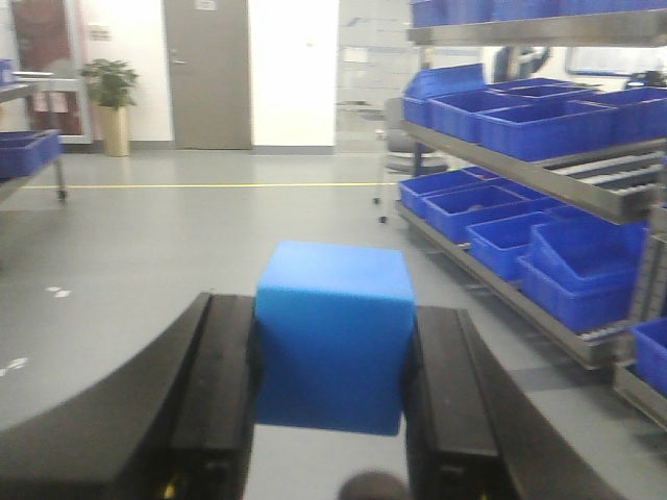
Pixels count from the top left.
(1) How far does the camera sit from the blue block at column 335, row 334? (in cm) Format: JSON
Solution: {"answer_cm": 10.4}
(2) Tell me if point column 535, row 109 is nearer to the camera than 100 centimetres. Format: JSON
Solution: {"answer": false}
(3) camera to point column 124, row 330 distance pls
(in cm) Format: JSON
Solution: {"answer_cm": 212.8}
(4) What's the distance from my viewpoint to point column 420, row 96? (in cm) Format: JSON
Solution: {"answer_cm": 284.9}
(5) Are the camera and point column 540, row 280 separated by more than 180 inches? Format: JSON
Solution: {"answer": false}
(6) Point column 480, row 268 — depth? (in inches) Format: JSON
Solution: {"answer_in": 92.1}
